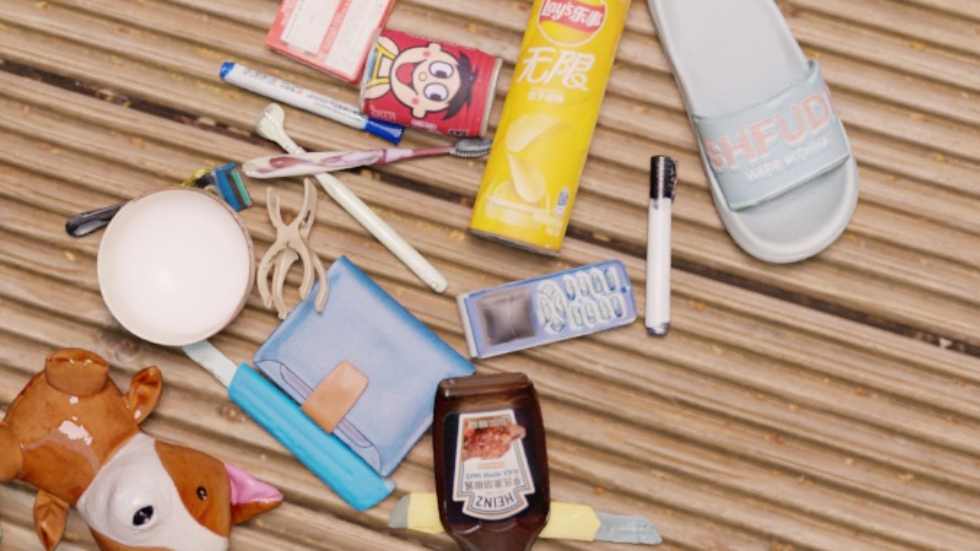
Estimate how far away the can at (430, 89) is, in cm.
96.6
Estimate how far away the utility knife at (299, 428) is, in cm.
97.6
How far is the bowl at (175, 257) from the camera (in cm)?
97.1
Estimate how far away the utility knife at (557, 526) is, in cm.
95.4
